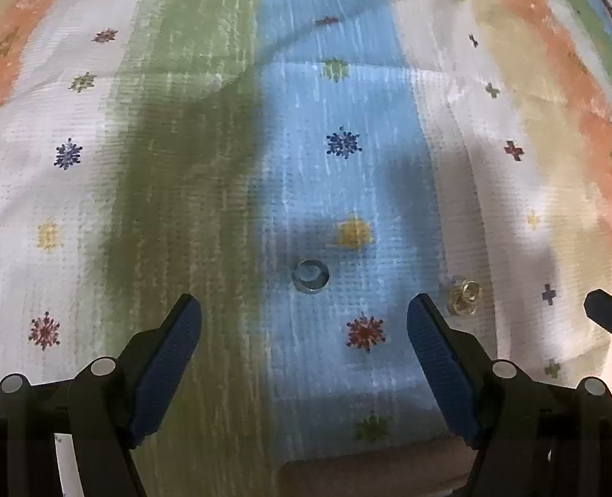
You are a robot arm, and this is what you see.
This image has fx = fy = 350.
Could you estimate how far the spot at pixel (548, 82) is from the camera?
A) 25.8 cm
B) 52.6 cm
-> A
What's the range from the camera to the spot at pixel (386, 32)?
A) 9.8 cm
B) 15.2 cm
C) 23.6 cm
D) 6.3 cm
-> C
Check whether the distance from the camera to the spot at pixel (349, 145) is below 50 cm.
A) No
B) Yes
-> B
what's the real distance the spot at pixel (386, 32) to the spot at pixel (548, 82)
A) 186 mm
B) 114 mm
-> A
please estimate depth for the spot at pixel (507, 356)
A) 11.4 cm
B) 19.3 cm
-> B
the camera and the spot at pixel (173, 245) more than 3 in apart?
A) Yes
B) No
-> A
